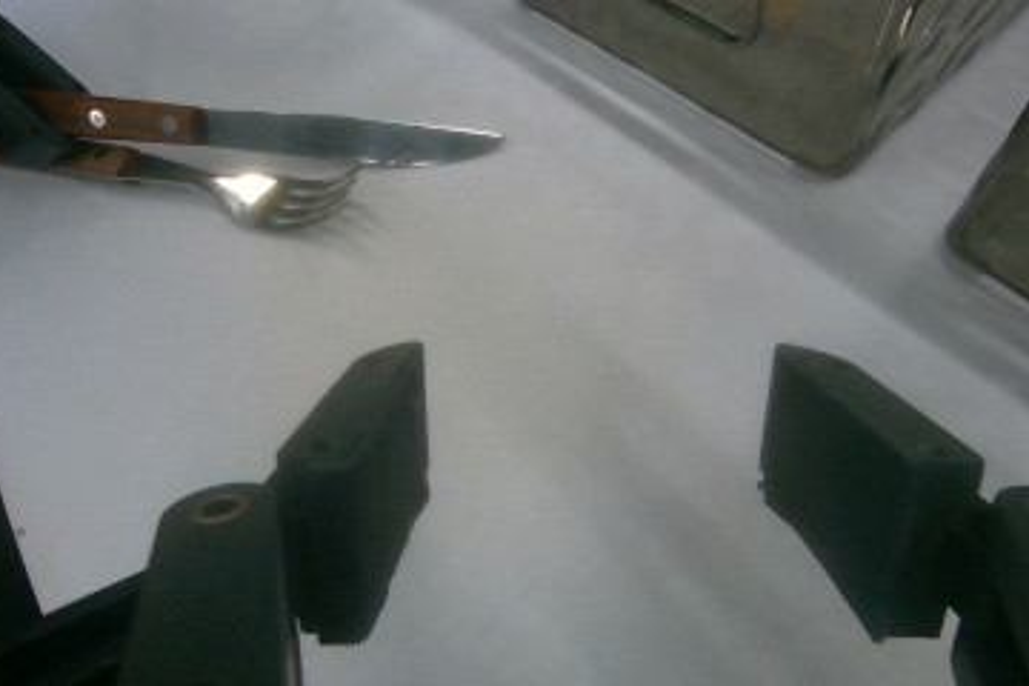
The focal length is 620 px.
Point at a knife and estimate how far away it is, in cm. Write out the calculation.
Position in the image: (378, 144)
Endpoints: (34, 108), (486, 154)
Apparent size = √((486 - 34)² + (154 - 108)²) = 454 px
Physical size ≈ 16.1 cm
Depth = focal length · physical size / apparent size = 620 · 16.1 / 454 = 22.0 cm
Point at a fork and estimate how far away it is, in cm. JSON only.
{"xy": [272, 204], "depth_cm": 21.5}
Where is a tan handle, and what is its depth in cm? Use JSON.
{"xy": [84, 115], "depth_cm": 21.4}
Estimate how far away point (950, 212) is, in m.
0.171
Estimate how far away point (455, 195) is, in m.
0.205
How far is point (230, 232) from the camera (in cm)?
21.5
